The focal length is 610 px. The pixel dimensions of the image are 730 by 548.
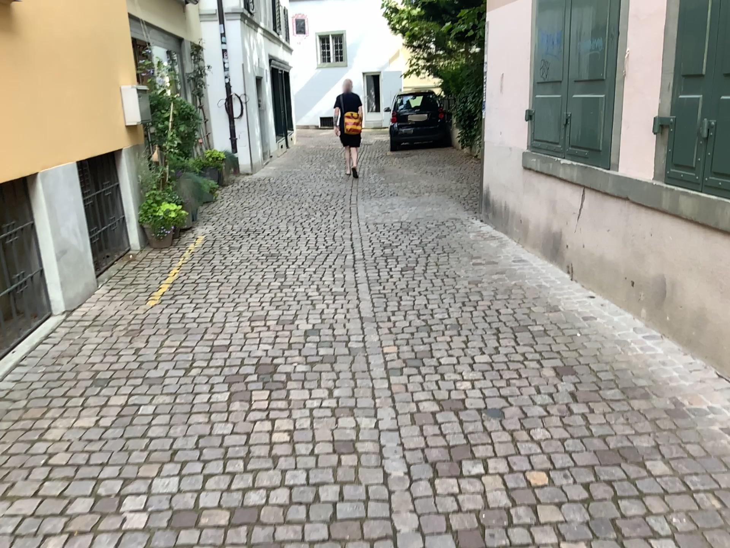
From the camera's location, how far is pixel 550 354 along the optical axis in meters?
3.41

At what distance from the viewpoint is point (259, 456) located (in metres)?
2.56

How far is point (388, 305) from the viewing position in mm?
4297

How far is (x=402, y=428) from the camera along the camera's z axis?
9.06ft

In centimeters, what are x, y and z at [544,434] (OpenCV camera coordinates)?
(81, 69, 264)

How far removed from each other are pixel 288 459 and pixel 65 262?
2693 millimetres

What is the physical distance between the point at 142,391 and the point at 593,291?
10.0 ft

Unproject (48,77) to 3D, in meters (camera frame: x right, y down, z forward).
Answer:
(-2.09, -1.33, 4.08)

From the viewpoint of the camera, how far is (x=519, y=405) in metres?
2.89

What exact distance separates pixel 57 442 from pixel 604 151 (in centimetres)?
363

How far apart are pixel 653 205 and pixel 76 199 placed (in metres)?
3.91

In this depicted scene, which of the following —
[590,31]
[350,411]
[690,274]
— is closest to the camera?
[350,411]

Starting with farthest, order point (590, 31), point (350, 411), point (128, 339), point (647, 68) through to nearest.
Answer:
point (590, 31) → point (128, 339) → point (647, 68) → point (350, 411)

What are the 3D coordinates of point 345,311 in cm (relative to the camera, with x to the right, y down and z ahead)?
(-10, 26, 422)

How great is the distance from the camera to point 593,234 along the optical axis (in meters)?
4.27

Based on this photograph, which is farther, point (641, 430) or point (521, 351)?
point (521, 351)

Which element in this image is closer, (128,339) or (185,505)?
(185,505)

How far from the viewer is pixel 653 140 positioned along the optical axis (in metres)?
3.49

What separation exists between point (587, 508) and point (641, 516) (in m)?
0.18

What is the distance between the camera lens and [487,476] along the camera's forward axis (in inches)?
93.8

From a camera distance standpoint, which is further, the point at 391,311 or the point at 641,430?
the point at 391,311

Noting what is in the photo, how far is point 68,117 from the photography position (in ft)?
14.2

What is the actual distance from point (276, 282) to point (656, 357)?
2.80 m
